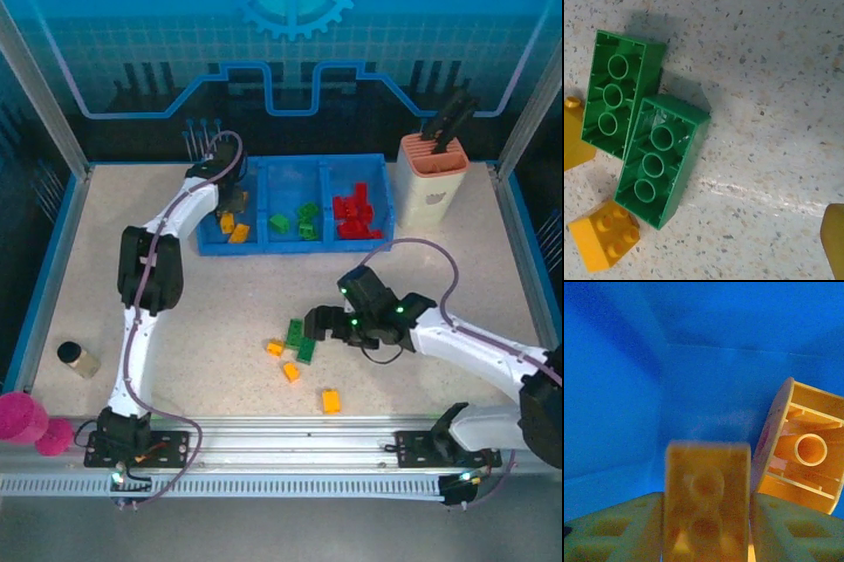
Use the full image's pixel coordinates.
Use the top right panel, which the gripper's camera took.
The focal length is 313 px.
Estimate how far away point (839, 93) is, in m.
0.135
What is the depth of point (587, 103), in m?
0.170
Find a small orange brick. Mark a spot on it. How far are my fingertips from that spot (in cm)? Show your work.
Where the fingertips would meet: at (672, 221), depth ≈ 9.3 cm
Small orange brick: at (606, 235), depth ≈ 17.7 cm
Forward = object depth − fingertip depth = 17.7 − 9.3 = 8.4 cm
Right of the fingertips ≈ -3.7 cm
Down from the fingertips ≈ 3.9 cm
Total distance = √(forward² + right² + down²) = √(8.4² + (-3.7)² + 3.9²) = 10.0 cm
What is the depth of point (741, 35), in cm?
15.0
